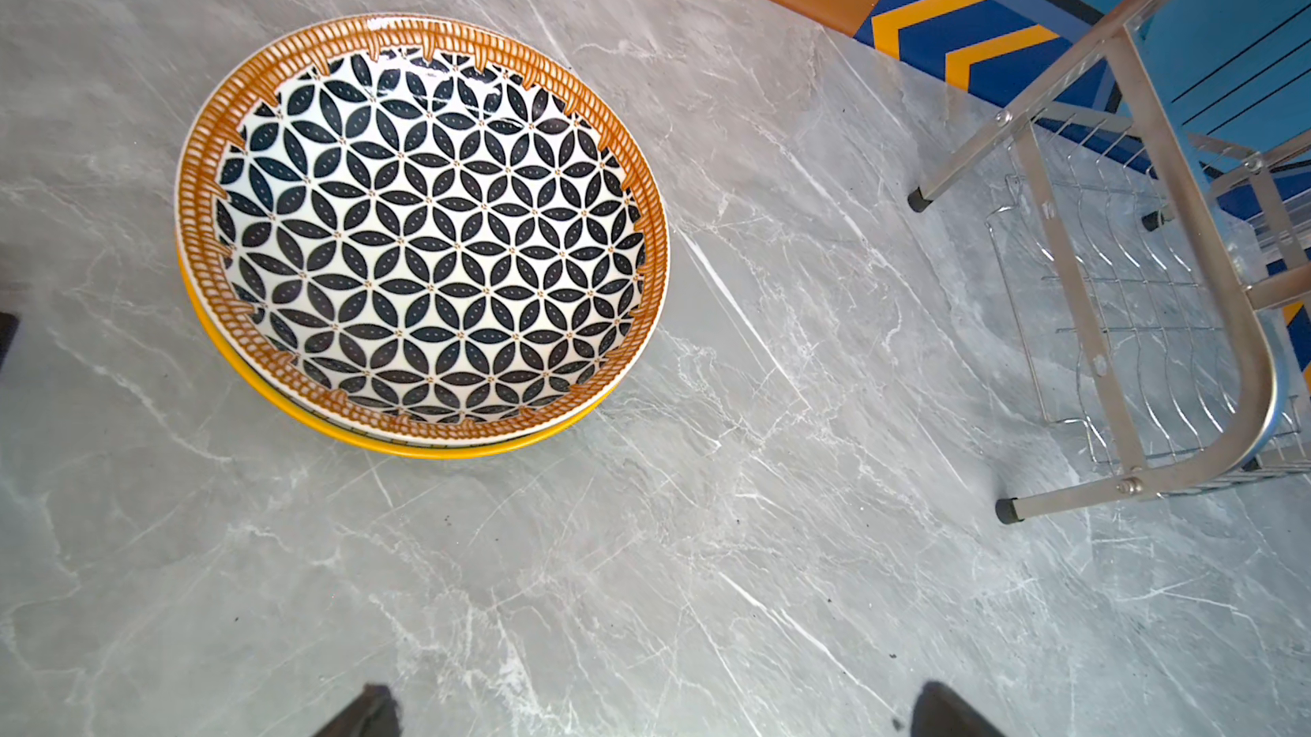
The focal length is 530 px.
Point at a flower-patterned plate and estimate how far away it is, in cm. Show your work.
Location: (422, 221)
Edge pixels: (422, 17), (422, 455)
Size in the image = 455 - 17 = 438 px
Physical size: about 20.6 cm
Depth = focal length * physical size / size in the image = 530 * 20.6 / 438 = 24.9 cm
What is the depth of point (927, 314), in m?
0.39
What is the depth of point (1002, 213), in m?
0.46
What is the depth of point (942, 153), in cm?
45.1
